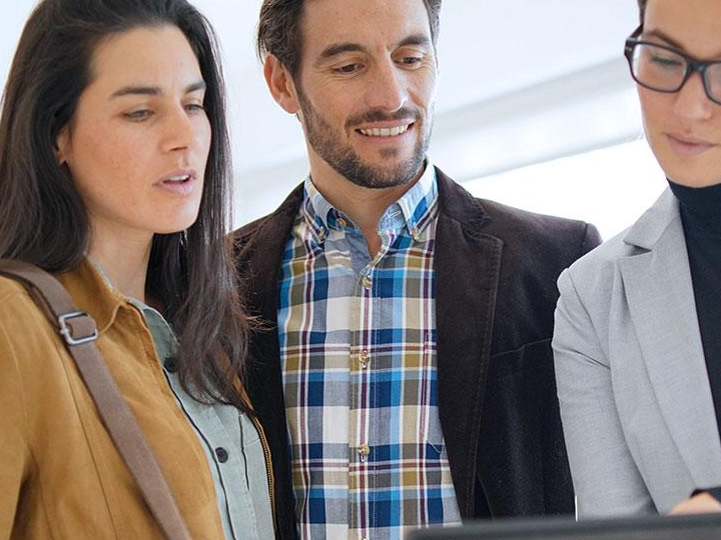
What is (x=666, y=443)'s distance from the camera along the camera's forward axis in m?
1.43

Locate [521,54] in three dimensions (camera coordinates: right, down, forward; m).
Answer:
(0.73, -0.98, 5.45)

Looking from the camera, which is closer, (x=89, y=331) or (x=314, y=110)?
(x=89, y=331)

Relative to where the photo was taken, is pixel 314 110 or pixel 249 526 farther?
pixel 314 110

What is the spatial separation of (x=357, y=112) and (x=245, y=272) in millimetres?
354

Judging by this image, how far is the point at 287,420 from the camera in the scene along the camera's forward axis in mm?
2002

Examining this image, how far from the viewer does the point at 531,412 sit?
76.3 inches

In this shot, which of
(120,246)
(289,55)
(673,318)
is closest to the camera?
(673,318)

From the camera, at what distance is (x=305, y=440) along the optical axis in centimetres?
198

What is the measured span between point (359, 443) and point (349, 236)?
1.21ft

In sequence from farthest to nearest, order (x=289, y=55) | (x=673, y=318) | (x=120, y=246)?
(x=289, y=55)
(x=120, y=246)
(x=673, y=318)

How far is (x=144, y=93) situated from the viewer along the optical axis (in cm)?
174

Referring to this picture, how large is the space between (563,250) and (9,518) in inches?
41.0

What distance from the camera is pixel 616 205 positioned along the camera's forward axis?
17.1ft

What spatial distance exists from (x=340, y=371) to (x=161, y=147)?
50 cm

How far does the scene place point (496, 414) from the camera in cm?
191

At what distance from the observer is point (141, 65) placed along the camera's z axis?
1.74 metres

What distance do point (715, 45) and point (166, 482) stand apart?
2.89ft

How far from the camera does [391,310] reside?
201cm

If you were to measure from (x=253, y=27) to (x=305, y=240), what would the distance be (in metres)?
4.47

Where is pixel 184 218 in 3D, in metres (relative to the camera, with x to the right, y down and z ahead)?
(-0.26, -0.08, 1.79)

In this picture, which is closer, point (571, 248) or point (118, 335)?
point (118, 335)

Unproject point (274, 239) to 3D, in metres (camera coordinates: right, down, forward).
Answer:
(-0.15, -0.05, 2.15)
